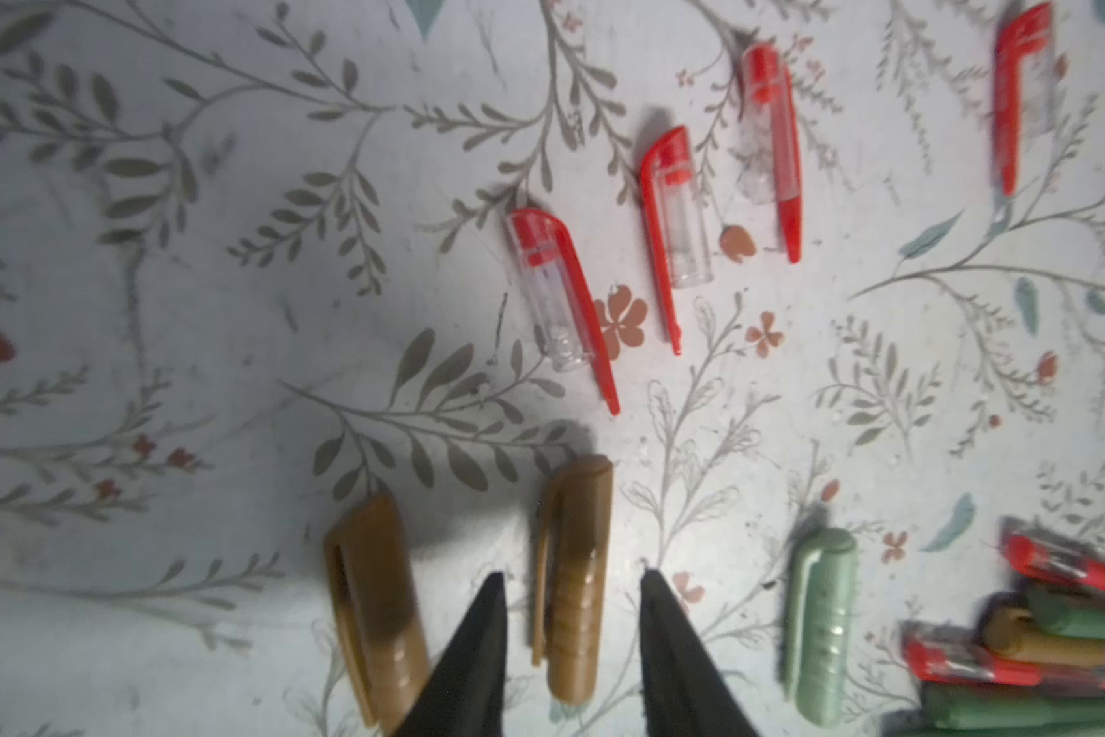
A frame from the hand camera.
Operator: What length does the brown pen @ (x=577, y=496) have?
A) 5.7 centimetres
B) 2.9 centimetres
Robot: A) 5.7 centimetres
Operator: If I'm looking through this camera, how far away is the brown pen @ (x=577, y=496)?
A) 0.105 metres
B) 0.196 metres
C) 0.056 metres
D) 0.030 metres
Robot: A) 0.105 metres
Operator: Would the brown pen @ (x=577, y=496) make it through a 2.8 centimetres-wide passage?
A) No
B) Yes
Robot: B) Yes
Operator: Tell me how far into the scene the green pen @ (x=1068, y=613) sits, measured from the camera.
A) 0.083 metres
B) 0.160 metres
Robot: B) 0.160 metres
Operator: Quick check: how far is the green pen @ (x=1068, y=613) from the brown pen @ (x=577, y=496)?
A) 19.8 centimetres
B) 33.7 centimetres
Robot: A) 19.8 centimetres
